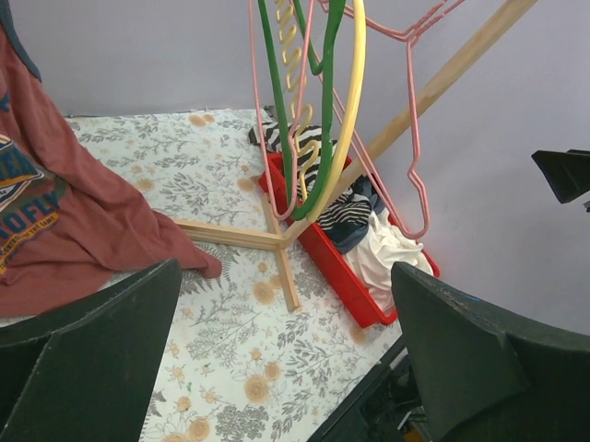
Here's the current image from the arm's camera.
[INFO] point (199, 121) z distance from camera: 86.7 cm
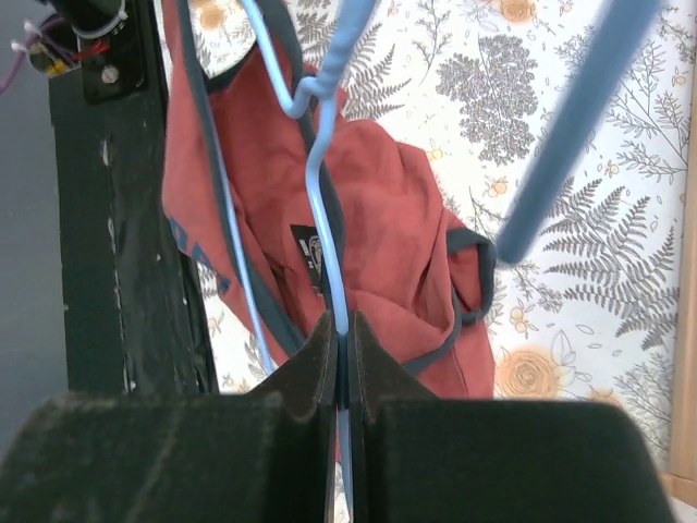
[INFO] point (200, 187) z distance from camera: 24.4 cm
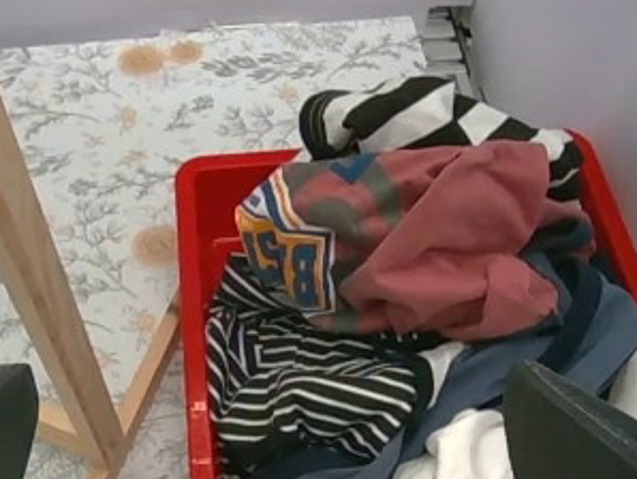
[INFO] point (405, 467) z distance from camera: 43.2 cm
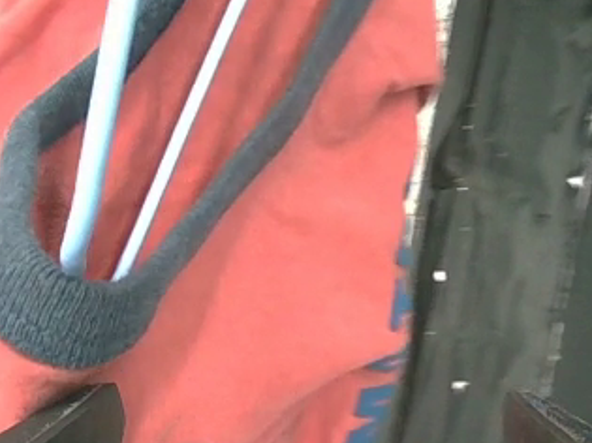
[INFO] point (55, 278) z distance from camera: 12.6 cm
